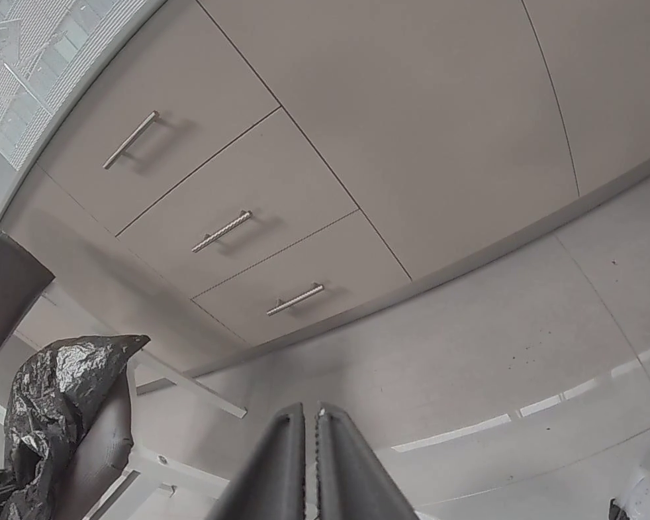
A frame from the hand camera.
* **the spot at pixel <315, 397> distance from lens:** 81.4 cm
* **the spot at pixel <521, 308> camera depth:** 64.4 cm
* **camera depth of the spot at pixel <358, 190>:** 56.7 cm
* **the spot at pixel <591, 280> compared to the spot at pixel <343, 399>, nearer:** The spot at pixel <591, 280>
